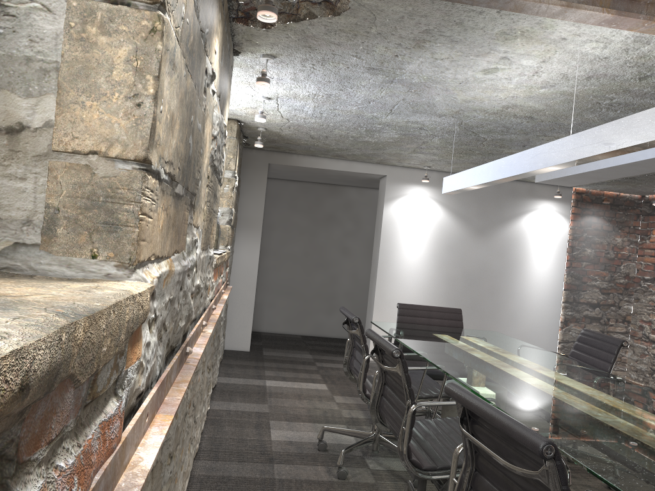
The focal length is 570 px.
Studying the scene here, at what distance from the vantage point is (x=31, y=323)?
1.73ft

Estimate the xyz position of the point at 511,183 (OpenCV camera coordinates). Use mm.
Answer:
(2073, -696, 6394)

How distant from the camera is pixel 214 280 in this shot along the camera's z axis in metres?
3.04

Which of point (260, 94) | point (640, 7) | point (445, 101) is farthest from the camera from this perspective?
point (260, 94)

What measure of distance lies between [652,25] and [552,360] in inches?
65.2

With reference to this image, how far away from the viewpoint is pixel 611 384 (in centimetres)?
244

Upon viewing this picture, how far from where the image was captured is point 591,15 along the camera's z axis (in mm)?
1959

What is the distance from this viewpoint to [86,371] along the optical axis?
25.2 inches

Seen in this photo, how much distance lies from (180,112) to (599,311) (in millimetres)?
5548

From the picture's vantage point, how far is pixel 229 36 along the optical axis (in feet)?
8.52

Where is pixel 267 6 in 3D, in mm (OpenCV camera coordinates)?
(-215, -860, 2041)

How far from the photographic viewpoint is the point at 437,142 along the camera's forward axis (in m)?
4.74

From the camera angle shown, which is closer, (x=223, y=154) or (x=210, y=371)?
(x=223, y=154)

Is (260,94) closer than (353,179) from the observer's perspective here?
Yes

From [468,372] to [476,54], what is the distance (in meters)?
1.47

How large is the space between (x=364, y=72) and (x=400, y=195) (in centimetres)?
320

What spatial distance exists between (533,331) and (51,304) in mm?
6421

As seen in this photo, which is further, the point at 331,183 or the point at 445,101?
the point at 331,183

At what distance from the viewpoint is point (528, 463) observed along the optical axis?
126cm

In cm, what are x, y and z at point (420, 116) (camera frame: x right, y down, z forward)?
(64, -90, 393)

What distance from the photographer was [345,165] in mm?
6144

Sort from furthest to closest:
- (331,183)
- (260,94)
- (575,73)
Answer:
(331,183) → (260,94) → (575,73)

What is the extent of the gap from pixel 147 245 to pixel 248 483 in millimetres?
2032
